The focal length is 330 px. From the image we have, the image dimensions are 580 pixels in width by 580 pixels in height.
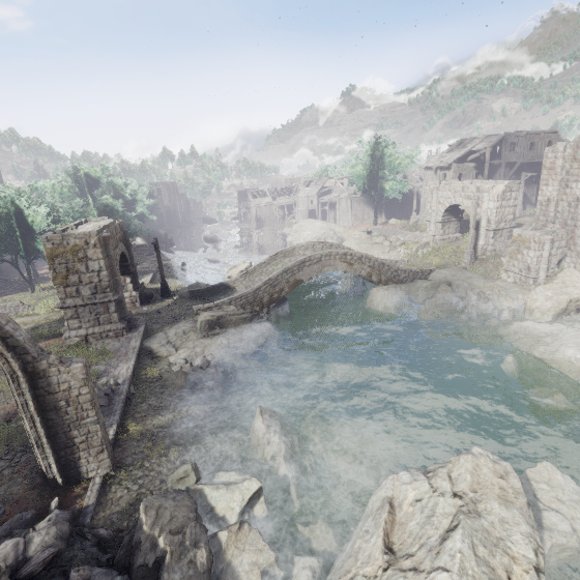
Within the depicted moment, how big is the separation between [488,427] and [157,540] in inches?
500

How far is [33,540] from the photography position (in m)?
7.69

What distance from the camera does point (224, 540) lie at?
336 inches

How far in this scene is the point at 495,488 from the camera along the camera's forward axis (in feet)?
25.1

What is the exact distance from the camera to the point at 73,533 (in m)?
8.24

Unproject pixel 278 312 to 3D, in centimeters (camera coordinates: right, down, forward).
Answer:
(-88, 160, 2475)

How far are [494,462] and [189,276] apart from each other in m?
34.4

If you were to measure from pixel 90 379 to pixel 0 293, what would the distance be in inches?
1105

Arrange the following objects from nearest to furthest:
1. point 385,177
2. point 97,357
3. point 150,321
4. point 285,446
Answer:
point 285,446
point 97,357
point 150,321
point 385,177

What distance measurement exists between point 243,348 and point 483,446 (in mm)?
12584

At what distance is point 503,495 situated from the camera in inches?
293

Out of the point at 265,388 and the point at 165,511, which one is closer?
the point at 165,511

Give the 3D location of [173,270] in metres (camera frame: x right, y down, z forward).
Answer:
(-13.81, -2.36, 39.43)

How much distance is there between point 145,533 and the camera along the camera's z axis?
7916 millimetres

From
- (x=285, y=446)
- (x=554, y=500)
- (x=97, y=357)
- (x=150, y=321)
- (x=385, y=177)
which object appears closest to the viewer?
(x=554, y=500)

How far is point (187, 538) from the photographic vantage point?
26.9 feet

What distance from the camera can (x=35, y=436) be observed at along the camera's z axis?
30.0 ft

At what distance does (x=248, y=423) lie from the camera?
14.2m

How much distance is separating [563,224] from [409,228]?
22024 millimetres

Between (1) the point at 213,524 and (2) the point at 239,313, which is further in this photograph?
(2) the point at 239,313

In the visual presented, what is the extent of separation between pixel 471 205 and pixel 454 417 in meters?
21.3

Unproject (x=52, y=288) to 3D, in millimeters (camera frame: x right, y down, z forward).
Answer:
(-21326, -207, 30040)

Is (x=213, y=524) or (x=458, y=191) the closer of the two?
(x=213, y=524)
